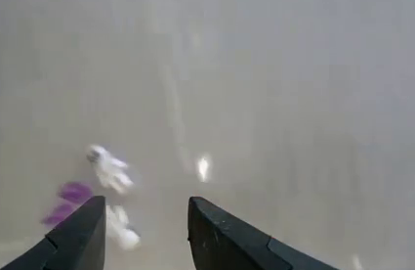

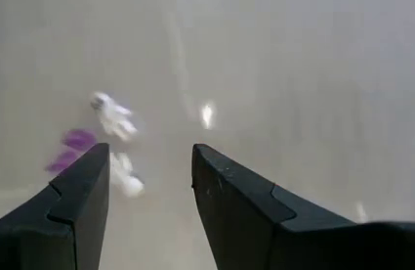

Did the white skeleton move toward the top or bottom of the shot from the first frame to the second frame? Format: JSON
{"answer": "top"}
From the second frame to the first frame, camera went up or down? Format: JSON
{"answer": "up"}
